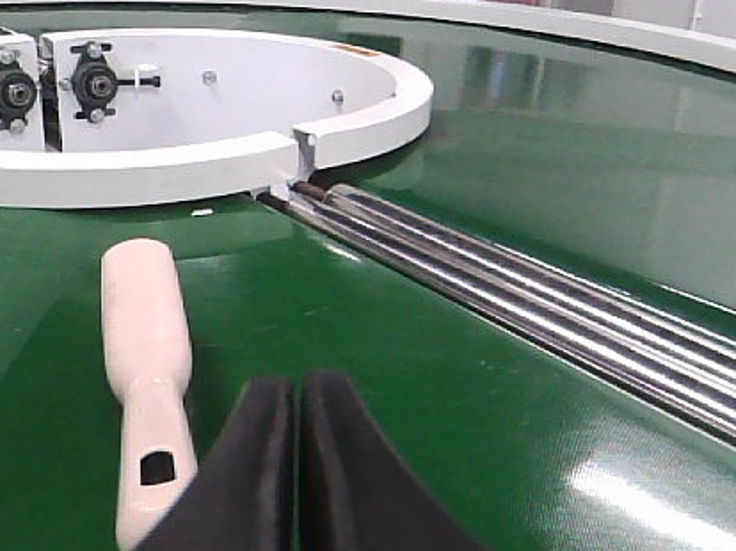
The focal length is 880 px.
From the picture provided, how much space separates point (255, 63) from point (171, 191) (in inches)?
21.17

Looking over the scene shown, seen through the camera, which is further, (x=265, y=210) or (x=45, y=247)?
(x=265, y=210)

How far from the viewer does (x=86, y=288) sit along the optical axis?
0.543 meters

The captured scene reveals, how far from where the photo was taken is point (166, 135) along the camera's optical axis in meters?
1.182

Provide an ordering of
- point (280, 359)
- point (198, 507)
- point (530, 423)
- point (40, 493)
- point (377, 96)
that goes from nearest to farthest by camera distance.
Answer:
1. point (198, 507)
2. point (40, 493)
3. point (530, 423)
4. point (280, 359)
5. point (377, 96)

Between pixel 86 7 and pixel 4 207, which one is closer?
pixel 4 207

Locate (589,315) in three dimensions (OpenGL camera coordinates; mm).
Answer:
(135, -24, -557)

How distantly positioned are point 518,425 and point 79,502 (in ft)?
0.684

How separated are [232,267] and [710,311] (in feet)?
1.001

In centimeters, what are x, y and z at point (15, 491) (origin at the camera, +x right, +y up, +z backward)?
(-15.0, -9.2, -37.3)

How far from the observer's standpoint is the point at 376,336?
0.513m

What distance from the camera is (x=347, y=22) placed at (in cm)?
156.1

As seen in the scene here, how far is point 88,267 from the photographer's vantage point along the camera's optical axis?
1.875 feet

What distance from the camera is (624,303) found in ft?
1.889

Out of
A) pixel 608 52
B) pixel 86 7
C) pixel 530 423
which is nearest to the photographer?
pixel 530 423

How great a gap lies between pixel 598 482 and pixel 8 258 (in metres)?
0.393

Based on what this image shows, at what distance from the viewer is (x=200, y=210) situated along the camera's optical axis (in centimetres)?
67.5

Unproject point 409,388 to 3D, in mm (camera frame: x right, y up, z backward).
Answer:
(22, -59, -467)

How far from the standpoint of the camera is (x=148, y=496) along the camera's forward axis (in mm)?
243

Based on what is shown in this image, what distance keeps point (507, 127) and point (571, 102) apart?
0.160m

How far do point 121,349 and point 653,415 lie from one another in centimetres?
26.3

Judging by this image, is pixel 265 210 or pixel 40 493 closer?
pixel 40 493

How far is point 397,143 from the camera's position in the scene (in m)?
0.824
